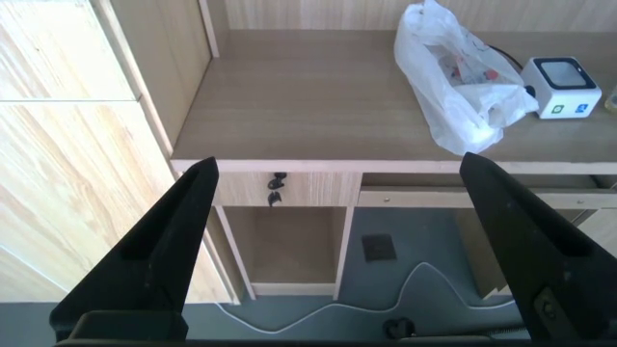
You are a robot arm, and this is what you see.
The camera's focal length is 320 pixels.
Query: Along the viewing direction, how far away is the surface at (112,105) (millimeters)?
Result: 429 millimeters
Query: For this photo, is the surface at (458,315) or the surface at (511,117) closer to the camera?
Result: the surface at (511,117)
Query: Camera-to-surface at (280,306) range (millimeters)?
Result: 1055 millimeters
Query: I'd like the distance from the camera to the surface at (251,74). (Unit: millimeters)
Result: 671 millimeters
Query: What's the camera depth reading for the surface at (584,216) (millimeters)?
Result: 691 millimeters
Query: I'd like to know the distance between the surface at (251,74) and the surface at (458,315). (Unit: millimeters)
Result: 985 millimeters
